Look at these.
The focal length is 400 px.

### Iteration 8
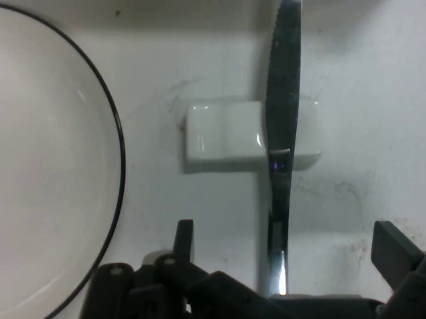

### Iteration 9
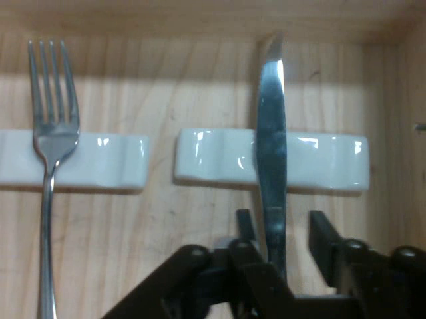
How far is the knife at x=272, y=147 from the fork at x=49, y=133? 12.7 centimetres
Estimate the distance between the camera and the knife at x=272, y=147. 22.9 centimetres
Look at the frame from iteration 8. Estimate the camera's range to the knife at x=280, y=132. 21.5 centimetres
